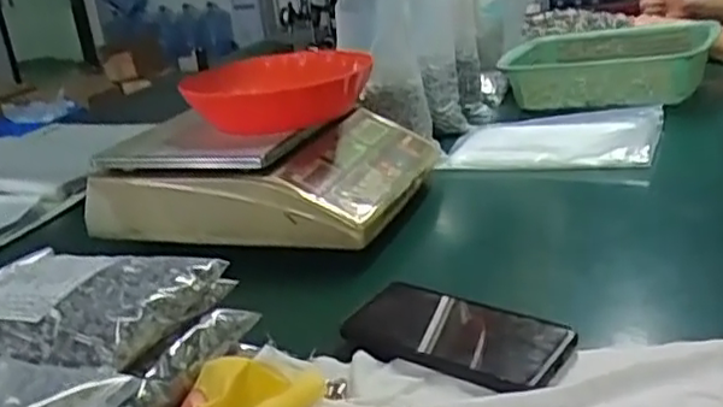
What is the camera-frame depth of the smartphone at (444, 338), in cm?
54.2
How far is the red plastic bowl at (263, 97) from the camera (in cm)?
83.6
